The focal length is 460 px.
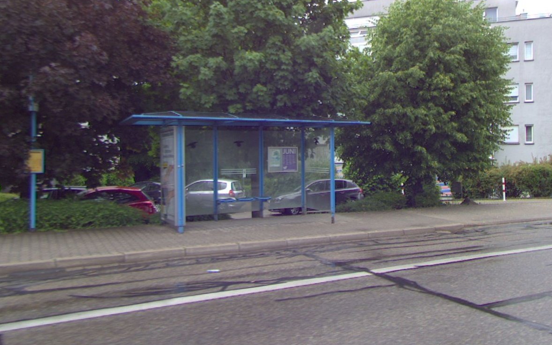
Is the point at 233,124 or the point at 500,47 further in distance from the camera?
the point at 500,47

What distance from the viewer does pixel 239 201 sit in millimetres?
11864

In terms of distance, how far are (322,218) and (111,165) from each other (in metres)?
6.43

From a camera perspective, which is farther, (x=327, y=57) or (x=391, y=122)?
(x=391, y=122)

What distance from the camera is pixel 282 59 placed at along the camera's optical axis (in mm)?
10829

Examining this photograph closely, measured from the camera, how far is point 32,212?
976cm

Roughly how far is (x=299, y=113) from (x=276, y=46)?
2.06 metres

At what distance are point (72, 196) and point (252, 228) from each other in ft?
14.6

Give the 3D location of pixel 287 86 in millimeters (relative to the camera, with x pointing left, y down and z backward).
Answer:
(-302, -2008, -11133)

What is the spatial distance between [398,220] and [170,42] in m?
7.03

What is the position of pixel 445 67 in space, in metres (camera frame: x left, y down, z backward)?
(-5.31, -3.13, -14.11)

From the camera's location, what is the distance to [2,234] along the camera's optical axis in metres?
9.17

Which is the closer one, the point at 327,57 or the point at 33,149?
the point at 33,149

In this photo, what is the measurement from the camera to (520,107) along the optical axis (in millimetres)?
30800

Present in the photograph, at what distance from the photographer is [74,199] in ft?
35.1

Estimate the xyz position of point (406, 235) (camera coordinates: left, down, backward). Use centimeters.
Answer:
(-277, 128, -969)

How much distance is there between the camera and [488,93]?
1476cm

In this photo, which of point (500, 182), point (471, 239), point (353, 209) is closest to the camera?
point (471, 239)

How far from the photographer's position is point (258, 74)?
446 inches

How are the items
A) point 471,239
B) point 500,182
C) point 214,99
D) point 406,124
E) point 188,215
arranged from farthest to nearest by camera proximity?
point 500,182 > point 406,124 > point 188,215 > point 214,99 > point 471,239

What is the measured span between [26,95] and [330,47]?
6.86 meters

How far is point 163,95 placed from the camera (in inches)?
488

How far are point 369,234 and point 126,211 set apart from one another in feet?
18.4
